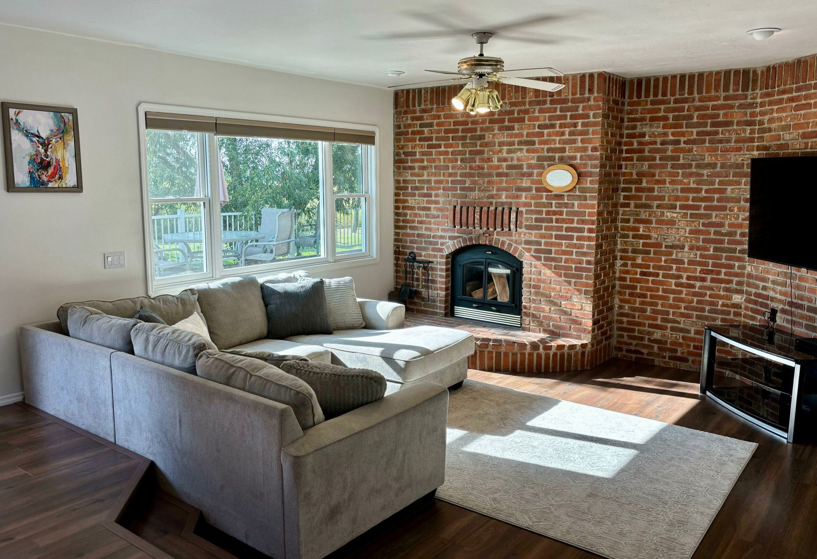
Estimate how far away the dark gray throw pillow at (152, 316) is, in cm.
383.0
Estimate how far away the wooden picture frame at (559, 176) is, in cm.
566.8
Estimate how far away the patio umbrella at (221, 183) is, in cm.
520.3
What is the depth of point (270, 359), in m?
3.025
